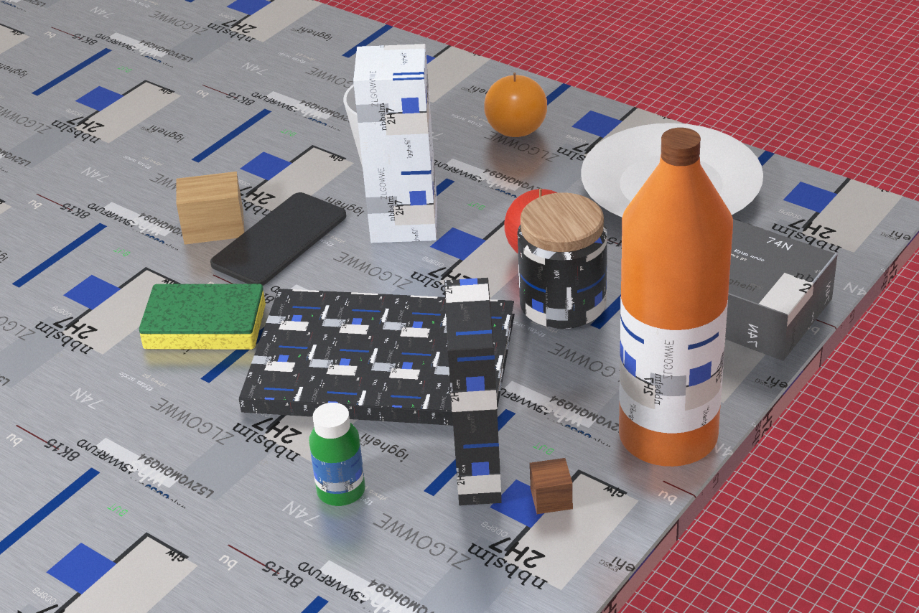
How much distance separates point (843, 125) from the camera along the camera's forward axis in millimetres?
3396

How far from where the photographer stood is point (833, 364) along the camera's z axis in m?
2.83

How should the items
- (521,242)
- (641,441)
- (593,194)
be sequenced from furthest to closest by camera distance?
(593,194), (521,242), (641,441)

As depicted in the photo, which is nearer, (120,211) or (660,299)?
(660,299)

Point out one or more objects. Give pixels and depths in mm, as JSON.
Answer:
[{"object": "bottle", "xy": [673, 309], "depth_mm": 1299}]

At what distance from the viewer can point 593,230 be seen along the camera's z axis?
4.920ft

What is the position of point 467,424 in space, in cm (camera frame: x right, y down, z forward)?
(0.6, 9.6, 132.6)

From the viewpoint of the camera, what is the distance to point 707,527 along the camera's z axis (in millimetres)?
2547

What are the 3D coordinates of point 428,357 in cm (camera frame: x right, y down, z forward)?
(-2.9, 4.7, 151.2)

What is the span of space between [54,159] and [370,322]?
0.50 m

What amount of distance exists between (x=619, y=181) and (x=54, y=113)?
0.68 meters

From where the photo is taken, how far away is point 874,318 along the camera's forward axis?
114.76 inches

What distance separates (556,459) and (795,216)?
45.8 centimetres

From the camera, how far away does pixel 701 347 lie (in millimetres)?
1330

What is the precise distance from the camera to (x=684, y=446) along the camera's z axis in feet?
4.58

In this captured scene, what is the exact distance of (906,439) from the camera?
2.67 meters

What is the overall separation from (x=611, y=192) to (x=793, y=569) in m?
0.98

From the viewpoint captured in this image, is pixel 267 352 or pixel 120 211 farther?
pixel 120 211
